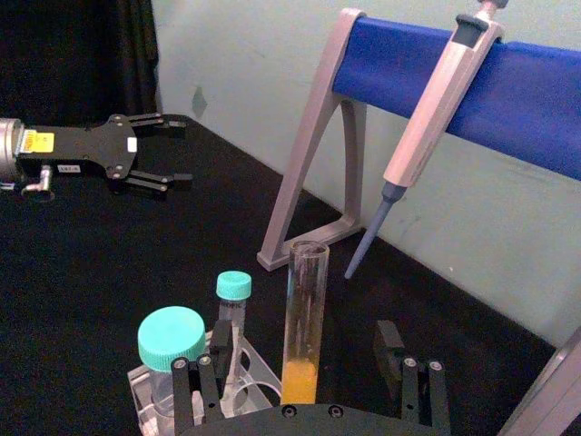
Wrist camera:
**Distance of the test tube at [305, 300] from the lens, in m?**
About 0.166 metres

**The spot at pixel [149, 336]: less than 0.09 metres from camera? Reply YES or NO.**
NO

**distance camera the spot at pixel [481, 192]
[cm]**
About 38.6 centimetres

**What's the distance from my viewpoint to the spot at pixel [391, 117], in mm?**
About 445 millimetres

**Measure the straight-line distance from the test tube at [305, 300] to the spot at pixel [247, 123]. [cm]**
About 56.1 centimetres

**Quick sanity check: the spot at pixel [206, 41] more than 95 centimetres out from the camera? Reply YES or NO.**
NO

